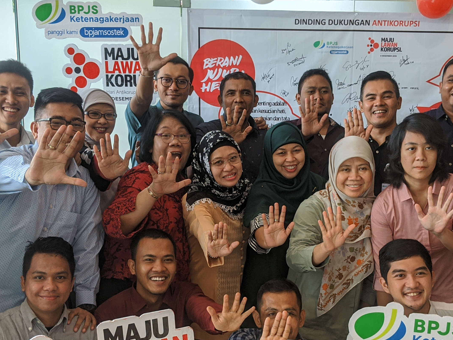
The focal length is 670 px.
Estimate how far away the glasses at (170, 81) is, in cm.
303.8
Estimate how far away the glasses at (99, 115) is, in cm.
289.4
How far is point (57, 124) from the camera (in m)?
2.256
